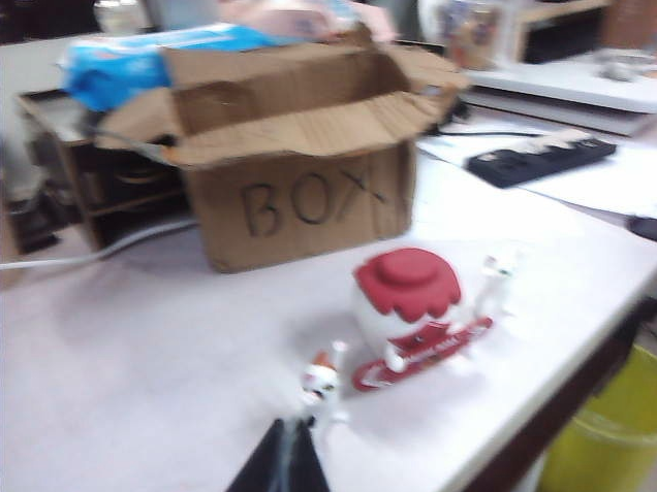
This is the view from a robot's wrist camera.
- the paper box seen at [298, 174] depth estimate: 37.8 centimeters
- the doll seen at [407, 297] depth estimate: 26.0 centimeters
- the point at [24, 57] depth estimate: 55.0 centimeters
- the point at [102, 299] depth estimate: 38.5 centimeters
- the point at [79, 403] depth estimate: 29.3 centimeters
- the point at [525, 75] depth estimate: 71.6 centimeters
